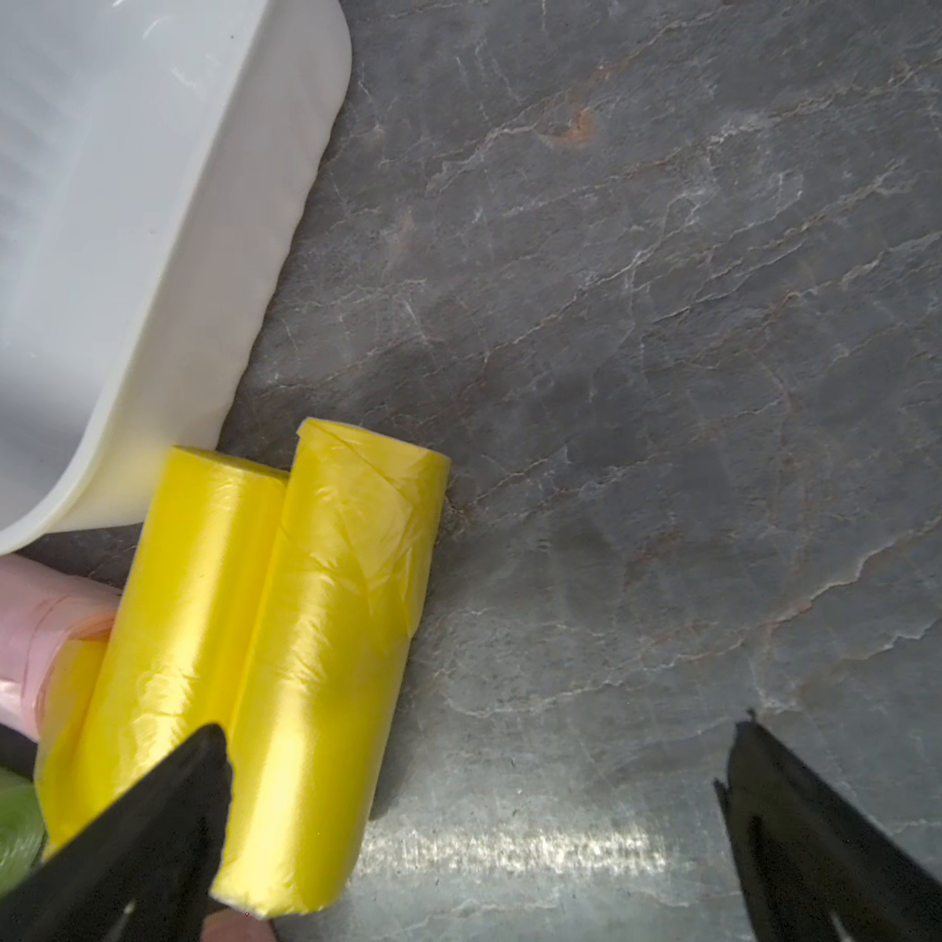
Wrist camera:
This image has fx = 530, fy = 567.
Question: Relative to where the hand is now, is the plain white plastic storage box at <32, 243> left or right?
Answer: left

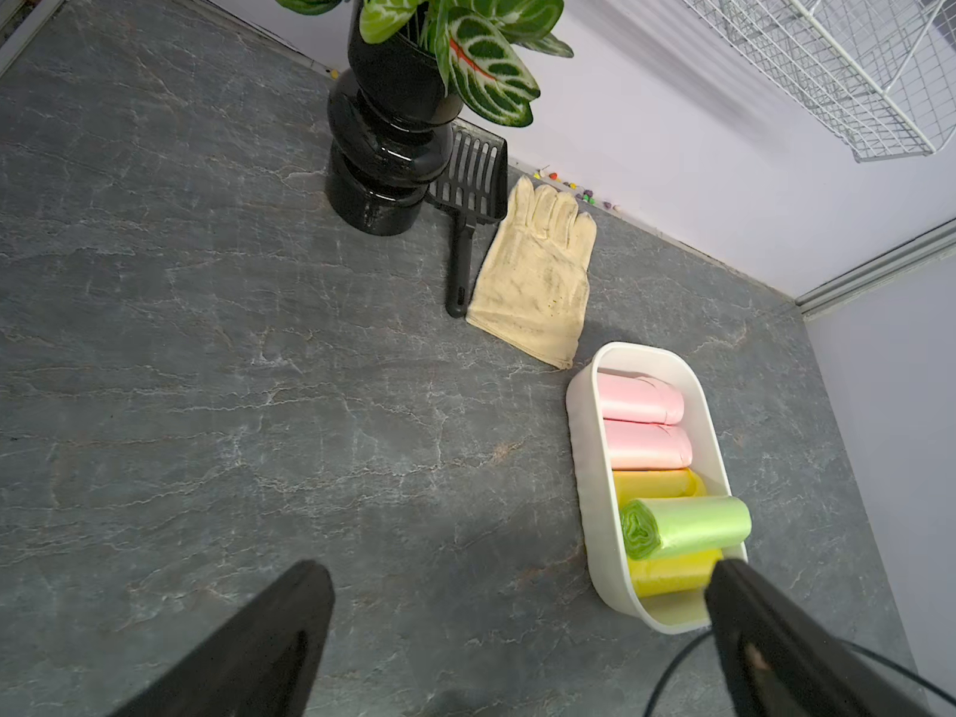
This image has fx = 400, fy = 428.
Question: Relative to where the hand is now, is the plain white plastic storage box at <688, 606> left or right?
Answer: right

